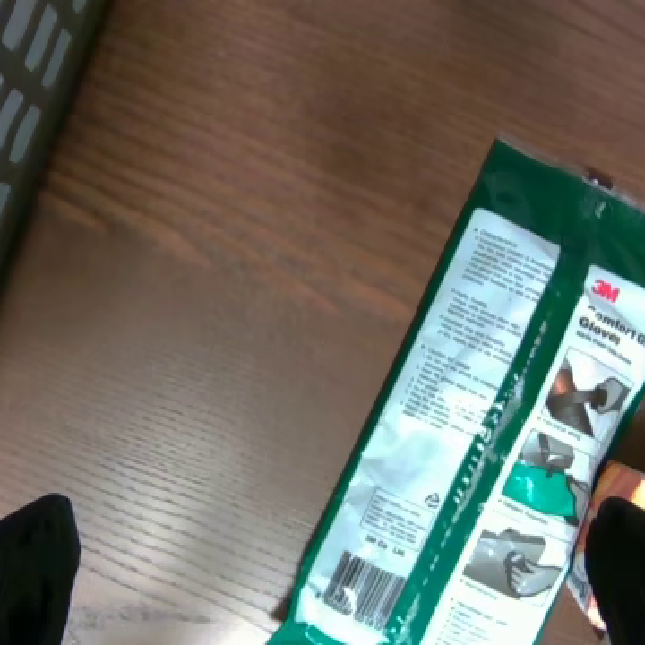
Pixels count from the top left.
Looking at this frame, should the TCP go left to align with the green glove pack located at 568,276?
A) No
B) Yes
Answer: A
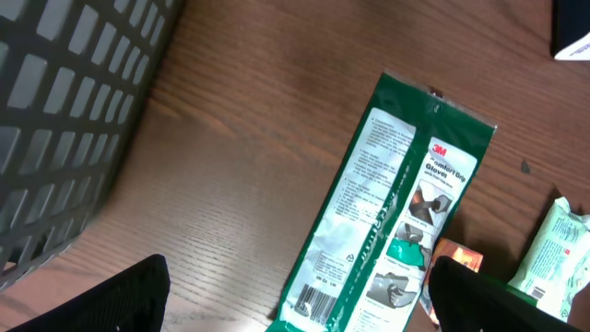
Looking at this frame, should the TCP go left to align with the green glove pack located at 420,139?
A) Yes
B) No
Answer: B
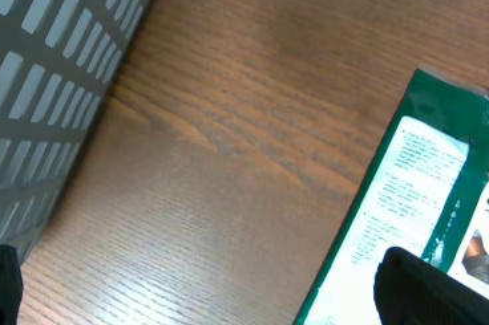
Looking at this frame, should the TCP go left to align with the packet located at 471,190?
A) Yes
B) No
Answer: B
